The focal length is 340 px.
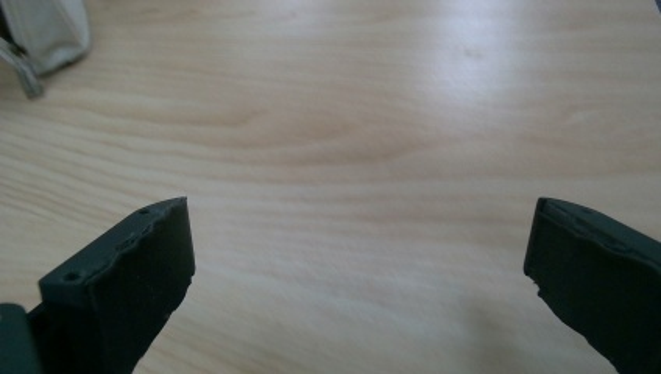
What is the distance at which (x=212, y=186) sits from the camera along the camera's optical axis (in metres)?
0.16

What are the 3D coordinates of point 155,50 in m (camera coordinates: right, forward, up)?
(-0.121, 0.233, 0.094)

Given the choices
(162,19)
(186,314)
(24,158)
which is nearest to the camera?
(186,314)

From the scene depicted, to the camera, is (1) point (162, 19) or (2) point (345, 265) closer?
(2) point (345, 265)

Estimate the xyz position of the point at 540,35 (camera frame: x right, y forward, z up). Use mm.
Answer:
(119, 191, 86)

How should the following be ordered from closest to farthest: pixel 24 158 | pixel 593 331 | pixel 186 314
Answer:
pixel 593 331 → pixel 186 314 → pixel 24 158

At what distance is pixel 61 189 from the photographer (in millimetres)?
170

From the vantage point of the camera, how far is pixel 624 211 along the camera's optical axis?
12.8cm

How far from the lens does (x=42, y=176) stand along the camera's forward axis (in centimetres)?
17.7

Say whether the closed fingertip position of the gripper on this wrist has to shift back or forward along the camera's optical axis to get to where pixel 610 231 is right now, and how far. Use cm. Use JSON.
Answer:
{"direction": "back", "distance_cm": 4.5}

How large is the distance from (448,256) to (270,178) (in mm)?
84

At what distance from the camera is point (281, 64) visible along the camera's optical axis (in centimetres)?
20.6

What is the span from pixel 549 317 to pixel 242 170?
135mm

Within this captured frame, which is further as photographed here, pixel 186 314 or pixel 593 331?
pixel 186 314

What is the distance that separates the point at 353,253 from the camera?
0.433ft

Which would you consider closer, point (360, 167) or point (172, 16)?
point (360, 167)

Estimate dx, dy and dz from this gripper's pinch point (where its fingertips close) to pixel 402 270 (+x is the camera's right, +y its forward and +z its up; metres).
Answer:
(0.018, 0.013, -0.025)

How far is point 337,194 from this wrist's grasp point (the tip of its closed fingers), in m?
0.04

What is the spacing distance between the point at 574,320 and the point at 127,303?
0.09 metres

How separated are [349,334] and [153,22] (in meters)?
0.27

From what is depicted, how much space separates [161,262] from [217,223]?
7.5 centimetres

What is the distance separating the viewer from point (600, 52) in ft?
0.58

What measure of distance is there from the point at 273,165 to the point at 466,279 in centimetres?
9.6

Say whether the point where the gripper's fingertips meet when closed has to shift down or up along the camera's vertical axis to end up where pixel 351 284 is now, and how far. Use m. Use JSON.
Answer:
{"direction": "down", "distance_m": 0.030}

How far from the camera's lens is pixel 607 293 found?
0.07 metres

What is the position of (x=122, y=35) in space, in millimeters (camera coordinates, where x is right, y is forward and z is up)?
(-155, 252, 114)

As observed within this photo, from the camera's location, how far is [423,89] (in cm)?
17.8
